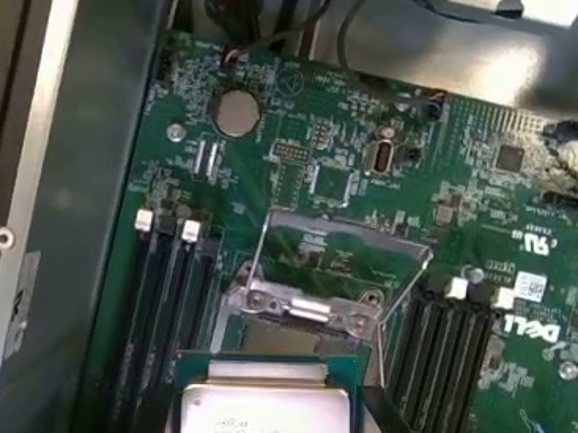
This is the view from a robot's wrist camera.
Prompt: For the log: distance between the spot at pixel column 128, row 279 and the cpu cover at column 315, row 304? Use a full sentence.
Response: The segment joining the spot at pixel column 128, row 279 and the cpu cover at column 315, row 304 has a length of 8.3 cm.

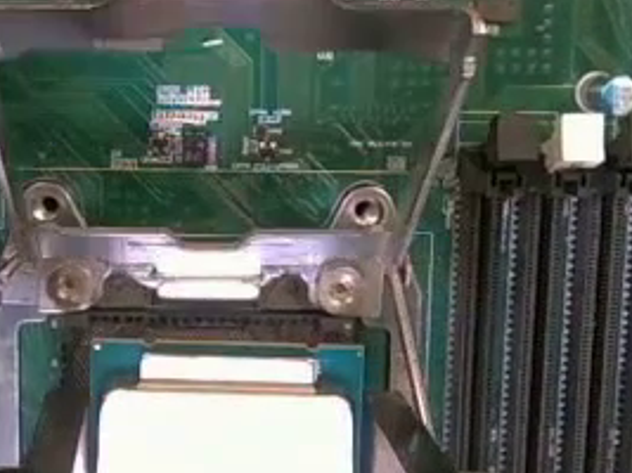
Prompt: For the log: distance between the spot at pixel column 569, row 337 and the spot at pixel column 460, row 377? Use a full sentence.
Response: The segment joining the spot at pixel column 569, row 337 and the spot at pixel column 460, row 377 has a length of 2.0 cm.

